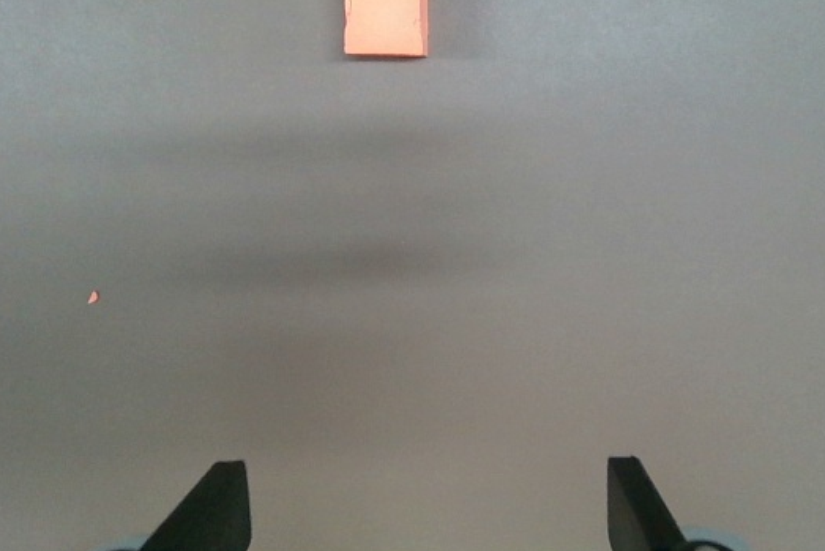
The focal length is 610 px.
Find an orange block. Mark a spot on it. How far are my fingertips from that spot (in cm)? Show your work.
Where the fingertips would meet: pixel (429, 468), depth ≈ 16.4 cm
Orange block: pixel (387, 8), depth ≈ 45.4 cm
Ahead = object depth − fingertip depth = 45.4 − 16.4 = 29.0 cm
Right of the fingertips ≈ -5.0 cm
Down from the fingertips ≈ -23.6 cm
Distance = √(ahead² + right² + down²) = √(29.0² + (-5.0)² + (-23.6)²) = 37.7 cm
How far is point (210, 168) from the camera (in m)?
0.54
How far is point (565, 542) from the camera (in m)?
0.63
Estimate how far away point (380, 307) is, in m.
0.57
